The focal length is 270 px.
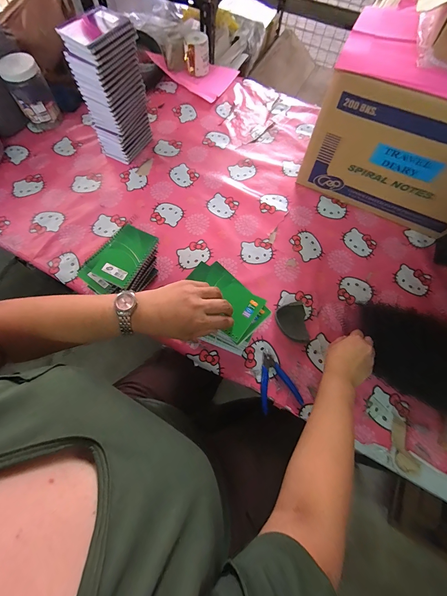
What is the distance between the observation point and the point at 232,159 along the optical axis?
0.797m

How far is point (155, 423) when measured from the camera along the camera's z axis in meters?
0.300

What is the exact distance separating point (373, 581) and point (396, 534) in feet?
0.627

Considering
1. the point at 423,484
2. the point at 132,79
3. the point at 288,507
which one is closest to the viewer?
the point at 288,507

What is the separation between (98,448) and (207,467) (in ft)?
0.389

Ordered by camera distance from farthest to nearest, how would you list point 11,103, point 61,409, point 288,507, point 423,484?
1. point 11,103
2. point 423,484
3. point 288,507
4. point 61,409

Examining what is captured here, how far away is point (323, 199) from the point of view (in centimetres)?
73.9

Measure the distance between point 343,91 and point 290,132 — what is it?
34.0 centimetres

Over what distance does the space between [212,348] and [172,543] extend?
0.395m

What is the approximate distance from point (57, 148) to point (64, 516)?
0.919 meters

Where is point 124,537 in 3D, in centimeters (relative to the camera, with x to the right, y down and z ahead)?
(-6.9, 16.6, 18.8)

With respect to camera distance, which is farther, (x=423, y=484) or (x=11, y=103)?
(x=11, y=103)

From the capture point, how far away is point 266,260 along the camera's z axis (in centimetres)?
67.1

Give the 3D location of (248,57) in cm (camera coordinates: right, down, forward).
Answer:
(10.8, -105.7, 116.5)

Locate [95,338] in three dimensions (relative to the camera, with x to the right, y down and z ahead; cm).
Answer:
(-17.8, 5.7, 37.2)

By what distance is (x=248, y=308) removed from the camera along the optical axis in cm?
43.1

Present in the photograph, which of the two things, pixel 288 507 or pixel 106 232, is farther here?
pixel 106 232

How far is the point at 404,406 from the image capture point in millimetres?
546

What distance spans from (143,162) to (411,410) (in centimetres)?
89.9

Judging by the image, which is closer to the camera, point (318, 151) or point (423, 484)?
point (423, 484)

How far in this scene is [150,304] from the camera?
362mm

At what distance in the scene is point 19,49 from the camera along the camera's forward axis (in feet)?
2.365

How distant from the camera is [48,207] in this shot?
0.720 m
